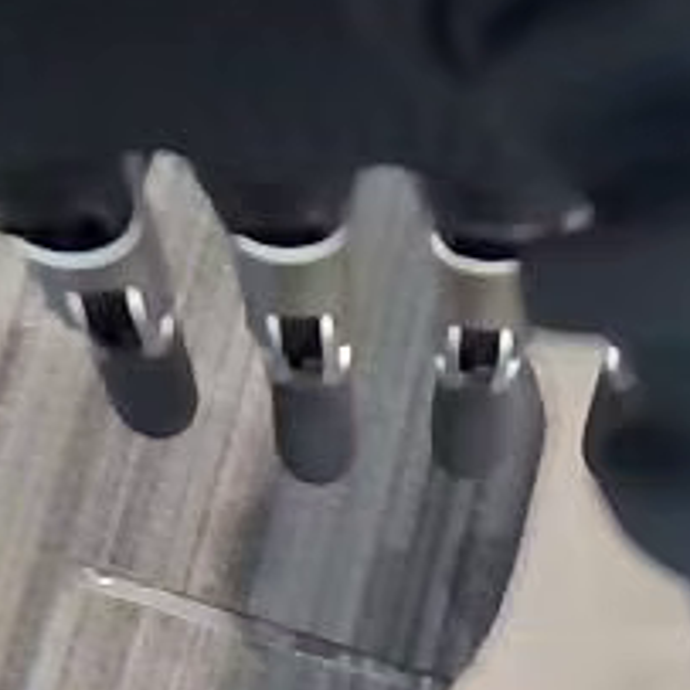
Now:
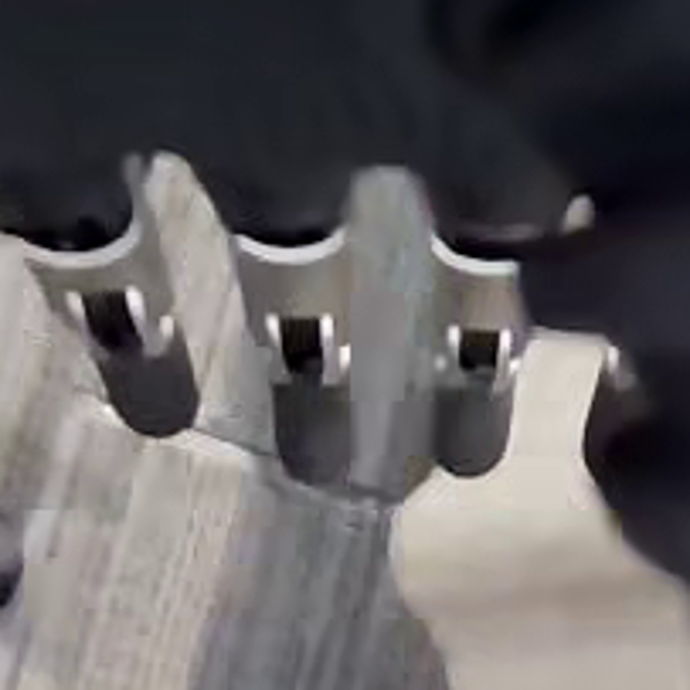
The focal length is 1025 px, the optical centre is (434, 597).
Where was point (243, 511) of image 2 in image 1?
[231, 672]
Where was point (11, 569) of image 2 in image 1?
out of view
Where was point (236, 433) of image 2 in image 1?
[221, 596]
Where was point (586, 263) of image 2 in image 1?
on the gripper
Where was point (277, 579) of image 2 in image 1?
out of view
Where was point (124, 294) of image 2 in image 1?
on the gripper
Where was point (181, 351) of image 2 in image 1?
on the gripper
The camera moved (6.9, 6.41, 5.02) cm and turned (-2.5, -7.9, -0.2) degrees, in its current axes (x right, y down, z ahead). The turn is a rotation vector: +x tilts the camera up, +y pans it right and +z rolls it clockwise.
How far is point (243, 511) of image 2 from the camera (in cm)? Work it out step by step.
In image 1: (231, 672)
Lens distortion: small
With the camera's turn undone = (231, 672) rotated by (2.5, 7.9, 0.2) degrees = (375, 626)
Shift in x = 375 - 243 = 132 px
Pixels from centre = 375 - 434 = -59 px
Depth = (focal length × move right - pixels from centre × move ahead) / shift = (1025 × 6.9 - (-59) × 5.02) / 132 = (7072.5 - (-296.18)) / 132 = 7368.68 / 132 = 55.8 cm
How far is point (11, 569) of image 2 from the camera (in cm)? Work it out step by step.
In image 1: out of view, so can't triangulate
Depth by eye ≈ 52.1 cm
